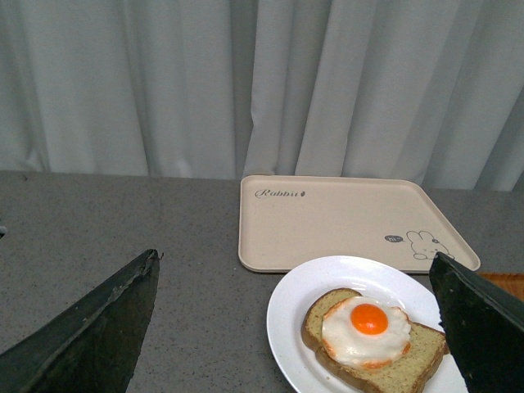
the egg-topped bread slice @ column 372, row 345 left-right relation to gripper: right
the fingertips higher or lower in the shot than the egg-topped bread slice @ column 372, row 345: higher
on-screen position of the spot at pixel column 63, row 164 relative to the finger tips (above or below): above
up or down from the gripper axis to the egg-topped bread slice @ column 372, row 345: down
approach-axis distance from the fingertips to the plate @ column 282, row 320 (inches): 7.1
